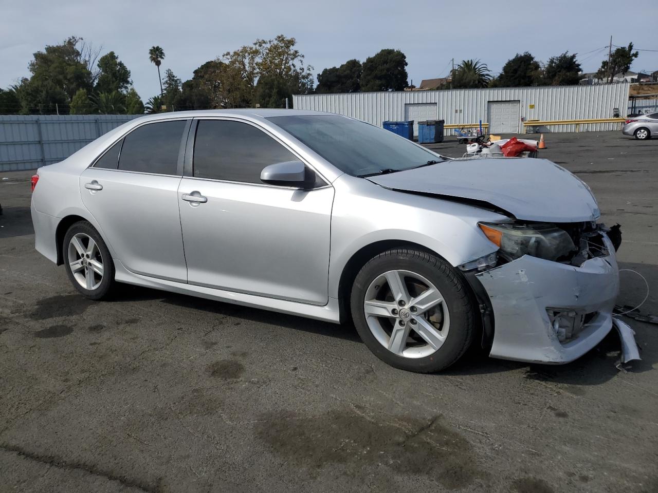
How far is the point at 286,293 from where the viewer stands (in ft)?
12.3

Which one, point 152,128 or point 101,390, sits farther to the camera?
point 152,128

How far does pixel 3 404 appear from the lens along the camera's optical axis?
3.19 meters

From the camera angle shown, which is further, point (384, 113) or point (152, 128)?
point (384, 113)

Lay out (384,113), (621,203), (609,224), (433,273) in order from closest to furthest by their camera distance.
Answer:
(433,273)
(609,224)
(621,203)
(384,113)

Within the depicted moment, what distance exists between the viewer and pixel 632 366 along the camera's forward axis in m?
3.30

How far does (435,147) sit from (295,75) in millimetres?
37167

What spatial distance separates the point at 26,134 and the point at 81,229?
18689 mm

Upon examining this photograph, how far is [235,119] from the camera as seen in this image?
4.10 meters

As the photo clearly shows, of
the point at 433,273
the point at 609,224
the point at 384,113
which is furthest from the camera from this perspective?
the point at 384,113

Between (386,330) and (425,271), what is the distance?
1.72 ft

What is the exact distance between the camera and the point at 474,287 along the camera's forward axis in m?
3.03

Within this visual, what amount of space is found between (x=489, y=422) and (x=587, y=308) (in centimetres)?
87

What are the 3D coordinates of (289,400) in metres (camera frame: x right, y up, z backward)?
(-0.22, -0.86, -3.12)

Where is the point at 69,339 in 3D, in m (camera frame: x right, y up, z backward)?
(-1.91, -0.69, -4.14)

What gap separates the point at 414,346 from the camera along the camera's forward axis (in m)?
3.35

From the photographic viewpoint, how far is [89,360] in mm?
3762

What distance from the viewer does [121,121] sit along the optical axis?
25.1m

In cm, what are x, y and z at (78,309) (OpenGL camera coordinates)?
(-213, -54, -477)

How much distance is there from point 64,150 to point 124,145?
64.4 feet

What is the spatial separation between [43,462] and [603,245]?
3.36 metres

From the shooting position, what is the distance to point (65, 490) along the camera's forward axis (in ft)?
7.95
